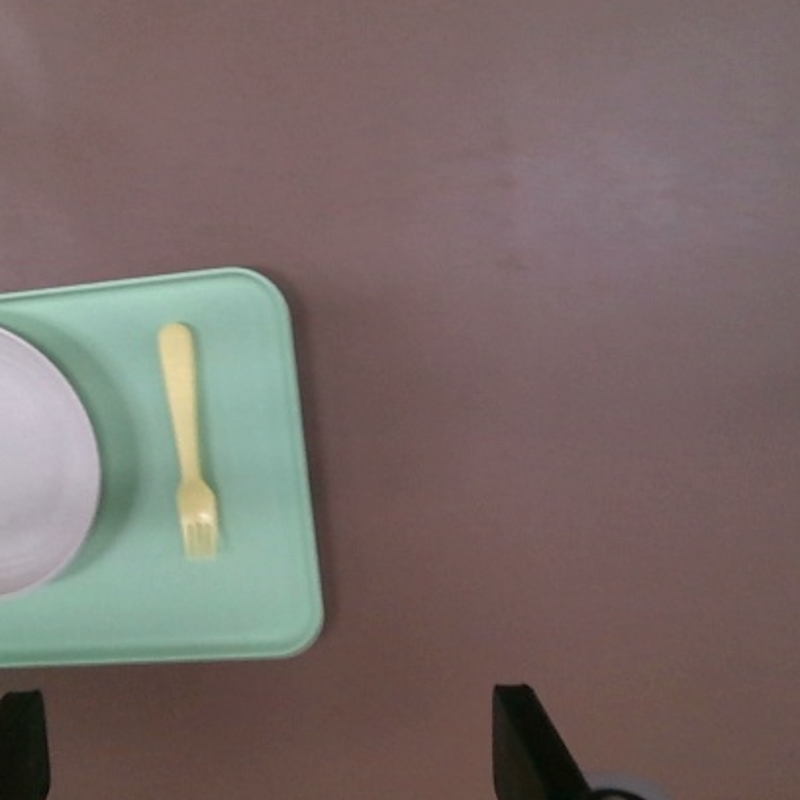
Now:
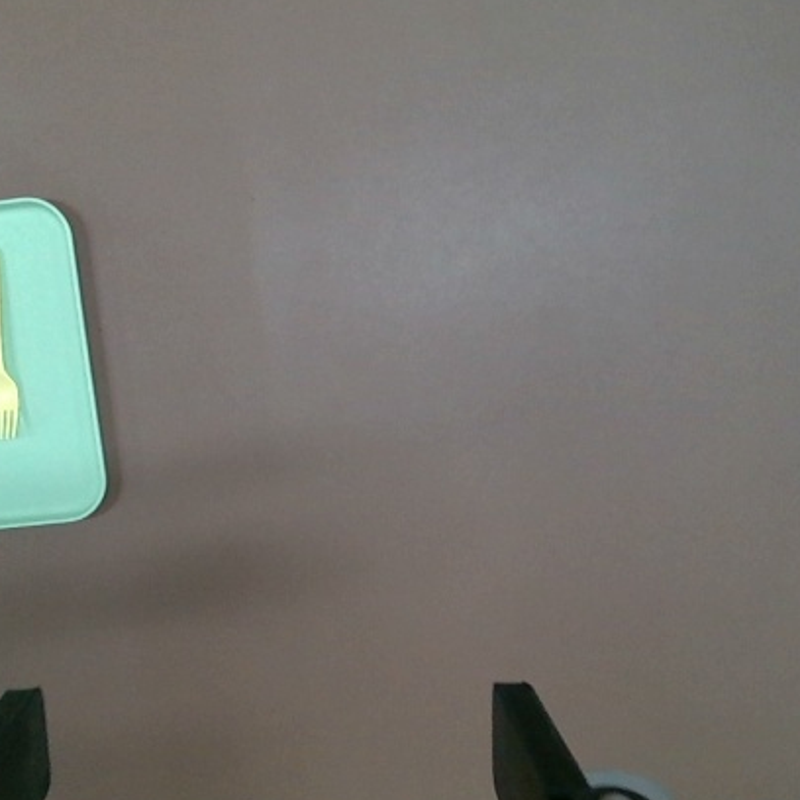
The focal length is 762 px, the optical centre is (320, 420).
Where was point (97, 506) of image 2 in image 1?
[309, 640]
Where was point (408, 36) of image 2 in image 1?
[757, 47]
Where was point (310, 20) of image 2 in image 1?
[619, 28]
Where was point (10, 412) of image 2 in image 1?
[206, 526]
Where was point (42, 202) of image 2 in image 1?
[250, 273]
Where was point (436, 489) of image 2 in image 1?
[739, 634]
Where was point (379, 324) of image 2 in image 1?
[682, 432]
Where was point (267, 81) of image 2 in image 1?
[553, 112]
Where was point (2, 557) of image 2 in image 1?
[194, 688]
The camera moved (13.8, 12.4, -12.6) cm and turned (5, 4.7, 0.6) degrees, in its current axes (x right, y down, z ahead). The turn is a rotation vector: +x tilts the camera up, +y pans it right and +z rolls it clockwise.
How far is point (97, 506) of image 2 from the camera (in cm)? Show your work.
Same point in image 1: (309, 640)
Lens distortion: small
Without the rotation = (309, 640) rotated by (-5, -4.7, -0.6) degrees = (248, 716)
Shift in y = 716 - 506 = 210 px
Pixels from centre = 716 - 420 = 296 px
Depth = (focal length * move down - pixels from centre * move ahead) / shift = (762 * 12.4 - 296 * (-12.6)) / 210 = (9448.8 - (-3729.6)) / 210 = 13178.4 / 210 = 62.8 cm
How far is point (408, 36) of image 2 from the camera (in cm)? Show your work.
Same point in image 1: (757, 47)
Lens distortion: small
Without the rotation = (757, 47) rotated by (-5, -4.7, -0.6) degrees = (660, 136)
Shift in x = 660 - 408 = 252 px
Pixels from centre = 660 - 320 = 340 px
Depth = (focal length * move right - pixels from centre * move ahead) / shift = (762 * 13.8 - 340 * (-12.6)) / 252 = (10515.6 - (-4284)) / 252 = 14799.6 / 252 = 58.7 cm
